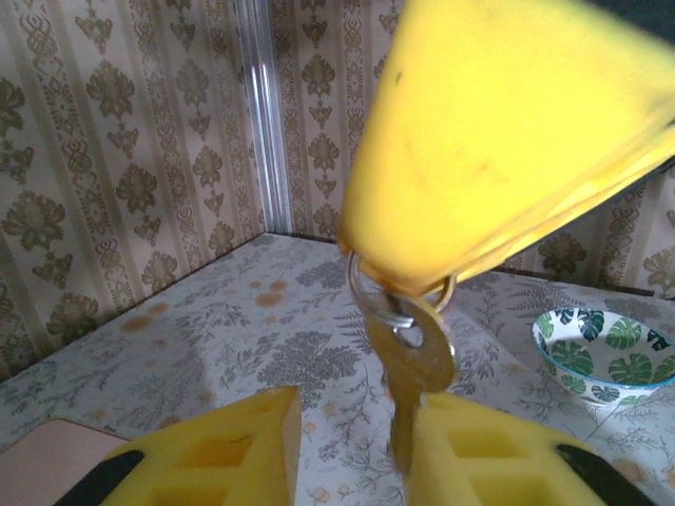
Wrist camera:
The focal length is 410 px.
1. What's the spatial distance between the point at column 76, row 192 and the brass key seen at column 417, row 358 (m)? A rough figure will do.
0.58 m
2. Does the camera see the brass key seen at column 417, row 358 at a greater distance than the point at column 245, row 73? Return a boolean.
false
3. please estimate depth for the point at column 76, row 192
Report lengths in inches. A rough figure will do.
21 in
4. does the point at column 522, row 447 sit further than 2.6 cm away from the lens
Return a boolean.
true
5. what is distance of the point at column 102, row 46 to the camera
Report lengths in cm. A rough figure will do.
53 cm
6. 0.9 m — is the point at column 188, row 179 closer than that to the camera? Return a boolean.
true
